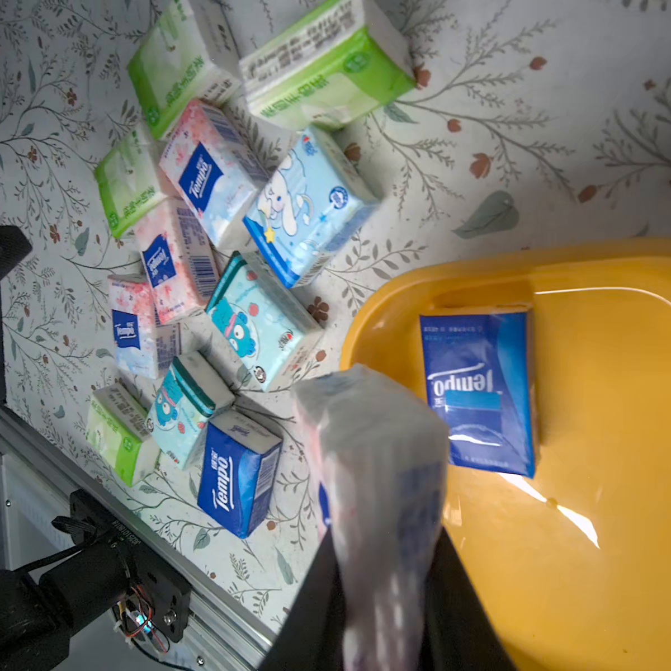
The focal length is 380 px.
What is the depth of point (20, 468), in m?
0.507
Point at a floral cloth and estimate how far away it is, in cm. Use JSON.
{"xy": [532, 147], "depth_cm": 18.8}
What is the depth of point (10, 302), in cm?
46.4
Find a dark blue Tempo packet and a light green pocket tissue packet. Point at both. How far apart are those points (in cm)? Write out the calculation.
Dark blue Tempo packet: pixel (476, 348), depth ≈ 17.5 cm
Light green pocket tissue packet: pixel (331, 71), depth ≈ 17.4 cm
Offset across the image ≈ 13.7 cm
Depth offset = 17.5 - 17.4 = 0.1 cm
Total distance = sqrt(offset across the image^2 + depth offset^2) = sqrt(13.7^2 + 0.1^2) = 13.7 cm
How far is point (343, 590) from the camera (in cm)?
7.2
